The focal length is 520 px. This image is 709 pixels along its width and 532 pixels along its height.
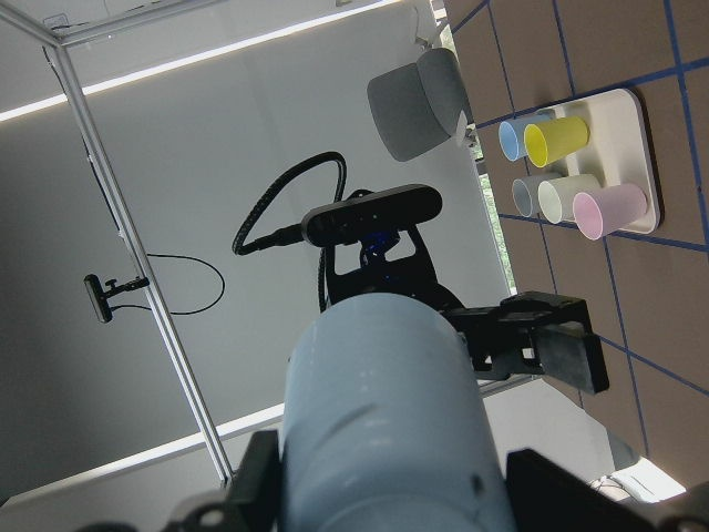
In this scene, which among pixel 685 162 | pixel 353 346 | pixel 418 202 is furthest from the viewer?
pixel 685 162

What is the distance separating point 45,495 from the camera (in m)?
2.562

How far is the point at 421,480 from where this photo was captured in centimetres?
11.3

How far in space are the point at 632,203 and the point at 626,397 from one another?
1.514 ft

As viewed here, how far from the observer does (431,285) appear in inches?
12.04

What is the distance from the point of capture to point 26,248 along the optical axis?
91.99 inches

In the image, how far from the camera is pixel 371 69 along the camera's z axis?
91.51 inches

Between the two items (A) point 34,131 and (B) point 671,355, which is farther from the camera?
(A) point 34,131

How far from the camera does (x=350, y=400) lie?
5.27 inches

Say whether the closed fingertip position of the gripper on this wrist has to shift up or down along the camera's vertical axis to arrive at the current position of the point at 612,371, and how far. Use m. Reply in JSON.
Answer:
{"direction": "down", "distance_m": 0.160}

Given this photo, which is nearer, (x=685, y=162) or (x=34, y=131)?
(x=685, y=162)

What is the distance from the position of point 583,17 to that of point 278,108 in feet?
5.679

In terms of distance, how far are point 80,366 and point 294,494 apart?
2.718m

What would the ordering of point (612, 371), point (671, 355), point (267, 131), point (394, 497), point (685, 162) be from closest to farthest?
point (394, 497) < point (685, 162) < point (671, 355) < point (612, 371) < point (267, 131)

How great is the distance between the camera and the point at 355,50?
2.305 meters

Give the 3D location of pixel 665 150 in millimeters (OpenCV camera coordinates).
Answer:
(424, -159, 706)

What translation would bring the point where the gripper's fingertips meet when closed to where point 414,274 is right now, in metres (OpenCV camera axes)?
(0.023, -0.053, 0.146)

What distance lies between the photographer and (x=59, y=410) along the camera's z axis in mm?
2503

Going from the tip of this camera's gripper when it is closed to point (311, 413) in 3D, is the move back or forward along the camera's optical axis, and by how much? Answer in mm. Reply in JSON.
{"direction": "back", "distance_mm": 21}

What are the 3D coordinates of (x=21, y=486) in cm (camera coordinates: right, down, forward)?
(-168.6, 110.6, 257.0)

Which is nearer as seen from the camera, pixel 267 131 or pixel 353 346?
pixel 353 346

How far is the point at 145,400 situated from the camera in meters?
2.519

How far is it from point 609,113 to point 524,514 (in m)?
0.803

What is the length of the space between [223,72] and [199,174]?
1.521 feet

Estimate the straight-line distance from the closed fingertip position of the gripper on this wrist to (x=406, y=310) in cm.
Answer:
4.4

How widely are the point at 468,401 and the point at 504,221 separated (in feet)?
4.188

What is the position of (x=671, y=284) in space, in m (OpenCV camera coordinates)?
(0.481, 0.028, 0.784)
